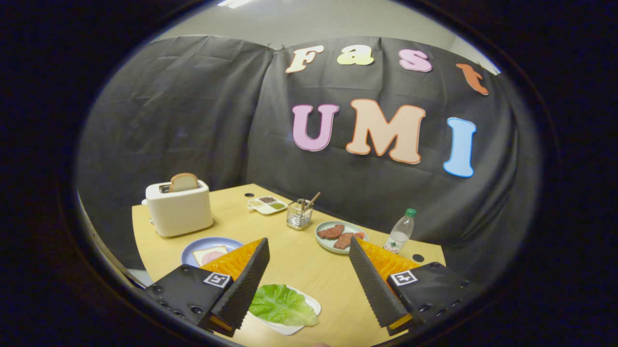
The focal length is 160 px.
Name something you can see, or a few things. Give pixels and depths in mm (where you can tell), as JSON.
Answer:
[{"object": "wire mesh holder", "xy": [299, 215]}, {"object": "small divided dish", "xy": [267, 204], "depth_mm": 721}, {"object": "clear bottle", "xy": [400, 232]}, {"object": "pale green plate", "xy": [324, 242], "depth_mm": 520}, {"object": "light wooden table", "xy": [299, 262], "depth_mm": 408}]

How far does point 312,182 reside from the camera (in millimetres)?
856

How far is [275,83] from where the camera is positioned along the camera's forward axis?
88.2 cm

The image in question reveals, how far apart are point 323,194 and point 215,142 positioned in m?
0.770

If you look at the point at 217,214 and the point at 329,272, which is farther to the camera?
the point at 217,214

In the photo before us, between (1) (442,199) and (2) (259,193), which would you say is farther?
(2) (259,193)

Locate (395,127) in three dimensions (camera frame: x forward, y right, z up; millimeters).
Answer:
(603, 369, 266)

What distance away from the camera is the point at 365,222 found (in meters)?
0.741

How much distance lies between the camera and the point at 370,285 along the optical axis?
7.7cm

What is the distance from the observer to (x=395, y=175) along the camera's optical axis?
2.110 feet

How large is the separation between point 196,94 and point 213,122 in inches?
10.23

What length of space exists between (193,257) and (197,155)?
2.429ft

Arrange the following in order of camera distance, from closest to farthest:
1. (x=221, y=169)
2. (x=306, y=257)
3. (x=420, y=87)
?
(x=306, y=257) < (x=420, y=87) < (x=221, y=169)

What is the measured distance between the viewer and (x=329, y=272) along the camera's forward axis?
0.379m

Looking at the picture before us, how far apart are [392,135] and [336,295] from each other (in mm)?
715

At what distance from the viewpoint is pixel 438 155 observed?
1.737ft

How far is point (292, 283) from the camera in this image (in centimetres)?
32.3

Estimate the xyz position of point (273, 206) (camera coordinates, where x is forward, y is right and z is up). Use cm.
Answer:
(71.0, -18.5, -14.5)
